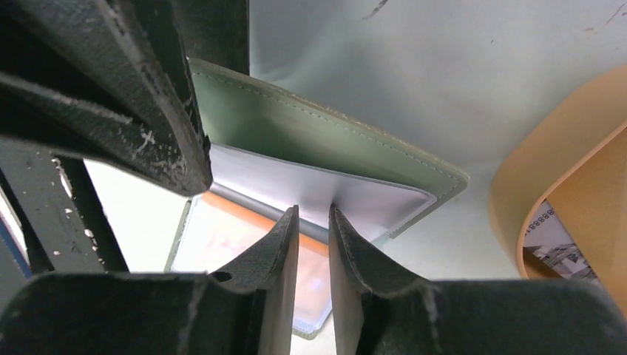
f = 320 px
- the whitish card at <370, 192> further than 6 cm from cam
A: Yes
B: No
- A
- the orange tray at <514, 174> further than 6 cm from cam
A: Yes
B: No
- A
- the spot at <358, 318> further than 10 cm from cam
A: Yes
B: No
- B
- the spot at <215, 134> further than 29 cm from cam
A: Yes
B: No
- B
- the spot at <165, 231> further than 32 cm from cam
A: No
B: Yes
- A
